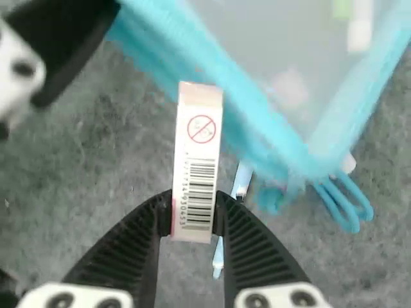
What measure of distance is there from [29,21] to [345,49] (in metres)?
0.186

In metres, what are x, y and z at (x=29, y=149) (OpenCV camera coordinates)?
(-0.128, -0.003, 0.205)

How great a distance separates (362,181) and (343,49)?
98 millimetres

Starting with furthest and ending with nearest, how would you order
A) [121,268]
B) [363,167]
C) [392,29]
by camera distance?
[363,167], [392,29], [121,268]

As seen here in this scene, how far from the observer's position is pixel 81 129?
0.668 ft

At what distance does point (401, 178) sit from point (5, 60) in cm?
25.1

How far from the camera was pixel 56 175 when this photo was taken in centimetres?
21.0

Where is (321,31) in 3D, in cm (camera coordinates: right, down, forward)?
(7.3, -8.2, 19.5)

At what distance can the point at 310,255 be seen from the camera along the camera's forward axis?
232mm

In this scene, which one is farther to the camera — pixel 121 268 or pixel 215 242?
pixel 215 242

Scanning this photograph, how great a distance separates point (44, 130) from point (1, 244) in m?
0.097

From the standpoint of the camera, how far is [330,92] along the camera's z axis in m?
0.199

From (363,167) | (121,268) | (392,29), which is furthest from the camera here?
(363,167)

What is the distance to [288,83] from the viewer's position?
0.200 m

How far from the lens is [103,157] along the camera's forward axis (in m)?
0.208

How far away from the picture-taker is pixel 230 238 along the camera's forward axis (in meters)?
0.101

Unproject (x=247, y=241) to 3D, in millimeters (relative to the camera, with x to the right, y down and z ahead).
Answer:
(12, 30, 99)

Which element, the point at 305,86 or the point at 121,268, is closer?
the point at 121,268

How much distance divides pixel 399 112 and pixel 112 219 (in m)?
0.226

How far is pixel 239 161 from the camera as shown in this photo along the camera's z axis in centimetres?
21.1

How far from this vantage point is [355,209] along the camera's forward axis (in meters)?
0.223

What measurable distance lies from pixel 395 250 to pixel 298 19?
196 millimetres

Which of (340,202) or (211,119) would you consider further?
(340,202)
